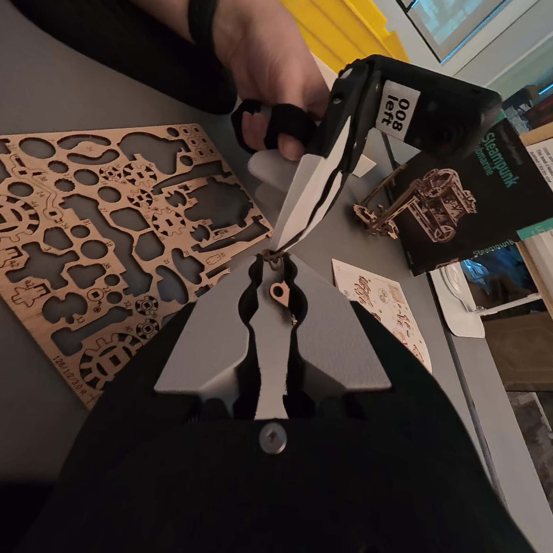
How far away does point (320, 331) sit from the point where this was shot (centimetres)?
Its depth is about 8.2 centimetres.
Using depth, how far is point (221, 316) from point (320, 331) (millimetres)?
About 37 millimetres apart.
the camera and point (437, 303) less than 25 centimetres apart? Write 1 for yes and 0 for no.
0
